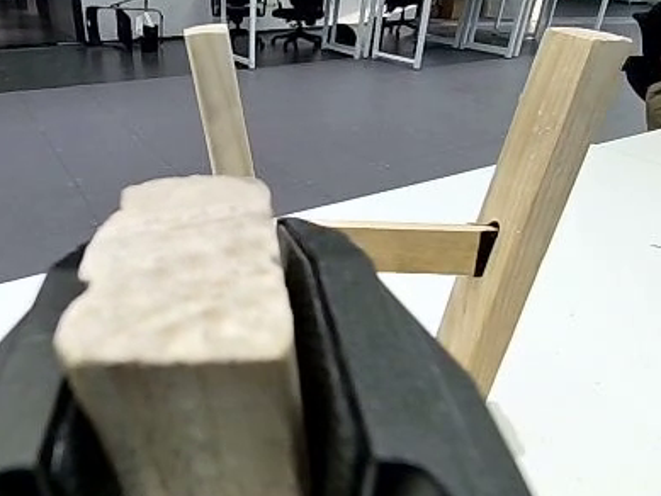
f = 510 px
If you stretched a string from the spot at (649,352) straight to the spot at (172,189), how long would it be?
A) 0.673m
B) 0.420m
B)
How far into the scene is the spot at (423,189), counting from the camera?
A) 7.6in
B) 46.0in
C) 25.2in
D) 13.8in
C)
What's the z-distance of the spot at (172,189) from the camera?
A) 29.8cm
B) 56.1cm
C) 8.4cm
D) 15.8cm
C)
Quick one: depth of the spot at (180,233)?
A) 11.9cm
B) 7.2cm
B)
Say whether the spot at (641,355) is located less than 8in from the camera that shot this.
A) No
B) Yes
A)
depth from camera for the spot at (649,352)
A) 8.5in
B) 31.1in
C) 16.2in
C)
